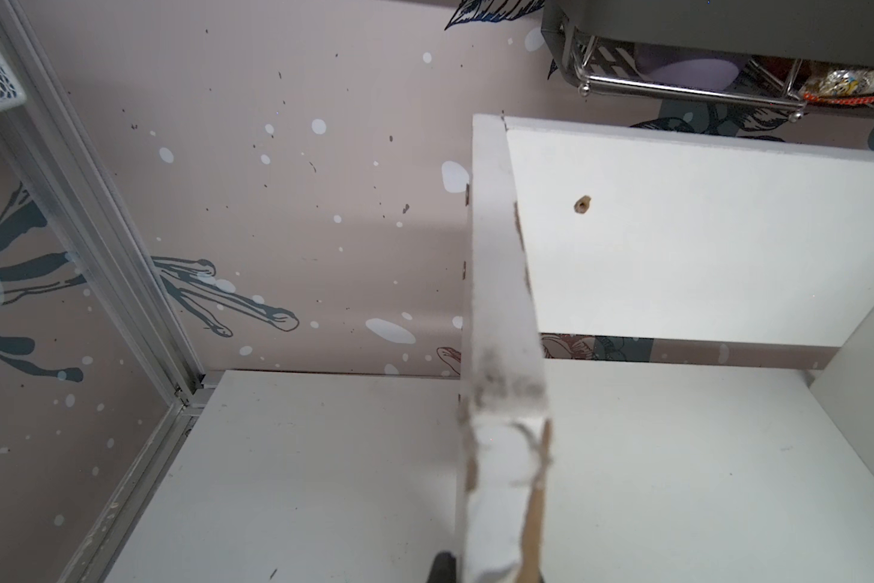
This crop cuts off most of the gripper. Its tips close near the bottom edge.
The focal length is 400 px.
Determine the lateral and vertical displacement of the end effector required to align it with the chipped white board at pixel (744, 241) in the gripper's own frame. right by 0.099 meters; up by 0.051 meters
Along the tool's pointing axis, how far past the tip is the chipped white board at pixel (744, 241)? about 0.096 meters
